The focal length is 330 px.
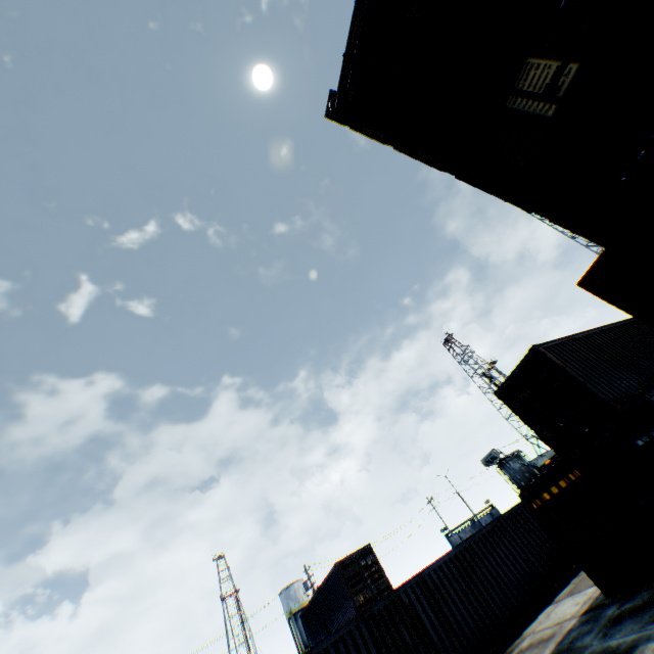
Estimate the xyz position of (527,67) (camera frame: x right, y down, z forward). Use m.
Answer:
(1.11, -1.43, 1.81)

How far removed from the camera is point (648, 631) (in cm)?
629

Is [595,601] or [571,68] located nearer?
[571,68]

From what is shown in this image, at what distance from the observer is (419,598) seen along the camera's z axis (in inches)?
452

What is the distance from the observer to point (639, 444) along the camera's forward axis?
8000 mm

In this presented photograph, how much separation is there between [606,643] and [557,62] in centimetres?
1070

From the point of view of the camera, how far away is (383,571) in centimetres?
1978

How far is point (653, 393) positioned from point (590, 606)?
6.50 metres

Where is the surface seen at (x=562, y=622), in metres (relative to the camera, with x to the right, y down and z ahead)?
(6.93, 8.71, 9.62)

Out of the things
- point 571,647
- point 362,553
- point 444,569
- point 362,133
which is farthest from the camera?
point 362,553

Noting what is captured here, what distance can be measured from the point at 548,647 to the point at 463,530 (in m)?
46.5

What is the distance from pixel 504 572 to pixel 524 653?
356 cm

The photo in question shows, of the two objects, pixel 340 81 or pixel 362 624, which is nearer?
pixel 340 81

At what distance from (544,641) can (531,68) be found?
13.8 metres

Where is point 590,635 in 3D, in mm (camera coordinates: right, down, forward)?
(6239, 7306, 7754)

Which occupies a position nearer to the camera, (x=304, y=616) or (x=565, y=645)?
(x=565, y=645)

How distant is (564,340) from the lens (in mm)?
12281

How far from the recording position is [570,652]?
25.0ft

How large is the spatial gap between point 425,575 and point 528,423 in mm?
6774

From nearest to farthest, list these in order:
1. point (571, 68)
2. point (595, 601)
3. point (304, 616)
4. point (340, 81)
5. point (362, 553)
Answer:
1. point (571, 68)
2. point (340, 81)
3. point (595, 601)
4. point (362, 553)
5. point (304, 616)

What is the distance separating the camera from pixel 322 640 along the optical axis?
10.0 m

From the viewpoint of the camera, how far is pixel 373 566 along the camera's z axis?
19891 mm

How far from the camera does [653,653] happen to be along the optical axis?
18.3 ft
